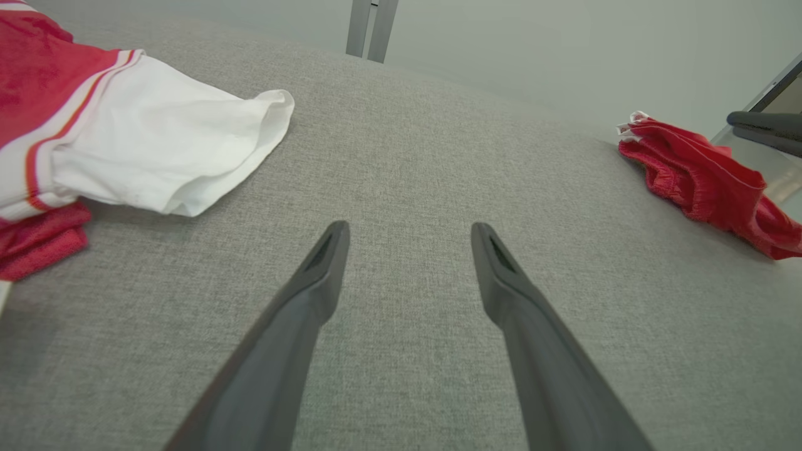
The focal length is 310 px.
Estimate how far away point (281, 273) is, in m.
0.142
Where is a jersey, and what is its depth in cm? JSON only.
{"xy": [143, 138], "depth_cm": 16.7}
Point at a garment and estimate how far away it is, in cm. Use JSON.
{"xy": [701, 179], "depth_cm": 27.9}
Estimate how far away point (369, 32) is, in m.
0.602
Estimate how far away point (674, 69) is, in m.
0.680
